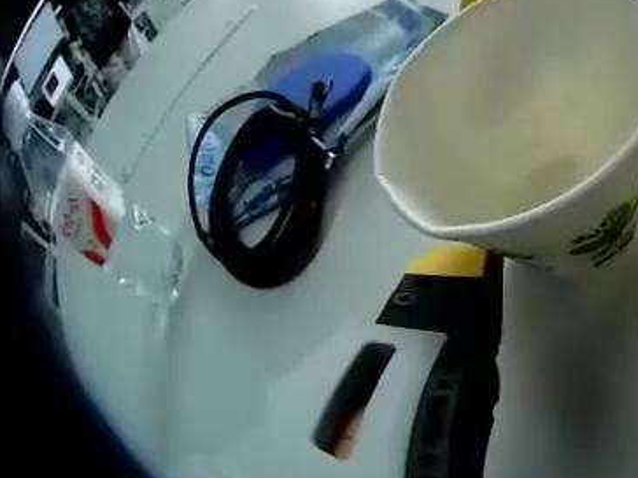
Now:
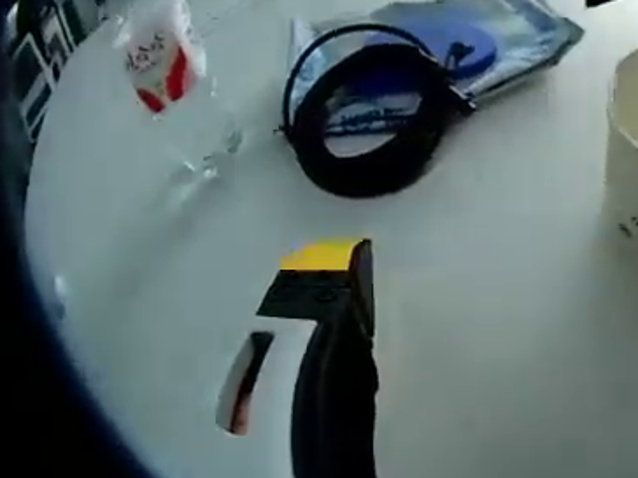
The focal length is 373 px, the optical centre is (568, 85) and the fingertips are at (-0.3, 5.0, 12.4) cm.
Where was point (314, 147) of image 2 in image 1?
[231, 245]
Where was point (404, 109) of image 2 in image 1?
[289, 175]
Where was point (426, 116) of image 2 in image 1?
[302, 180]
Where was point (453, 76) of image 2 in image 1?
[319, 123]
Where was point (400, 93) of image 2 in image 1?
[284, 158]
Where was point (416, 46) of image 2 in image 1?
[275, 105]
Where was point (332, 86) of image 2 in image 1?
[229, 174]
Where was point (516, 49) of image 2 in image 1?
[387, 62]
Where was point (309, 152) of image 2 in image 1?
[226, 252]
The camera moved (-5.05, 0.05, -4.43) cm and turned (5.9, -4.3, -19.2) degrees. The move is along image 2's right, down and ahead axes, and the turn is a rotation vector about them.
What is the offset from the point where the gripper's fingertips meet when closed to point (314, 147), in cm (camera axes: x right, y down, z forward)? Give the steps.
Same point in image 1: (231, 245)
Lens distortion: too large to triangulate
Estimated depth ≈ 17.8 cm
Right of the camera ≈ -14.8 cm
Down from the camera ≈ 3.6 cm
From the fingertips = (right, down, depth) - fingertips = (-14.8, 3.6, 17.8) - (-0.3, 5.0, 12.4) = (-14.5, -1.4, 5.4) cm
Is that point where the fingertips would close? no
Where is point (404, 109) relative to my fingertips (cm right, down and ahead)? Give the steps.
Same point in image 1: (289, 175)
Lens distortion: too large to triangulate
Estimated depth ≈ 21.3 cm
Right of the camera ≈ -10.1 cm
Down from the camera ≈ 1.5 cm
From the fingertips = (right, down, depth) - fingertips = (-10.1, 1.5, 21.3) - (-0.3, 5.0, 12.4) = (-9.8, -3.5, 8.9) cm
Is that point where the fingertips would close? no
